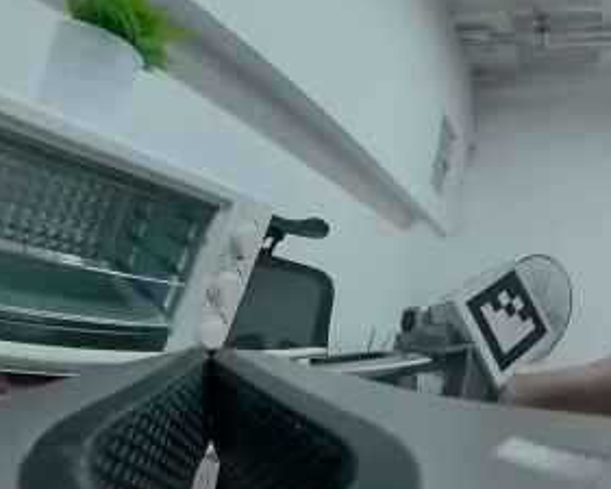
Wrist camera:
### How far into the scene is the oven seen at (51, 231), counting from the camera in mm? A rough figure will do. Just the number.
394

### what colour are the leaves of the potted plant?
bright green

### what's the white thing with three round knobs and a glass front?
it's a toaster oven.

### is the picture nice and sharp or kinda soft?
it's kinda soft and blurry, with a cool, washed-out look.

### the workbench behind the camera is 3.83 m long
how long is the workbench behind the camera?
the workbench behind the camera is 3.83 m long.

